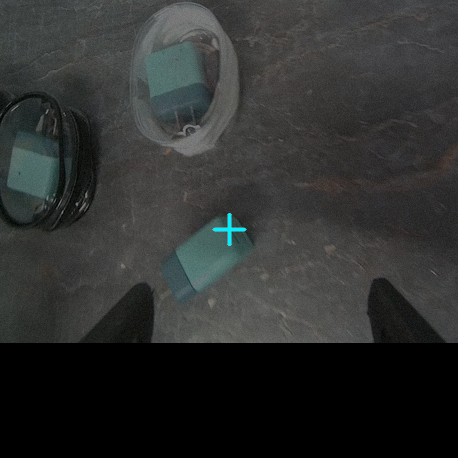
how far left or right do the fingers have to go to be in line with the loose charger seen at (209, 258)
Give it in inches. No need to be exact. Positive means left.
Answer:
1
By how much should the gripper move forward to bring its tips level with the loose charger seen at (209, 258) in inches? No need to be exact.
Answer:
2
